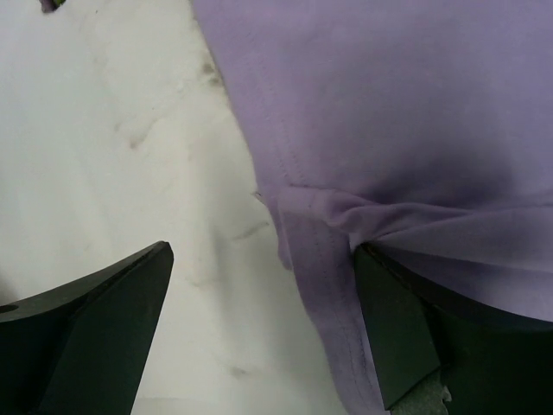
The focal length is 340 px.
Q1. What's the spacing between the jaw tips and the purple cloth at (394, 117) in centimetres? Answer in JSON.
A1. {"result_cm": 7.6}

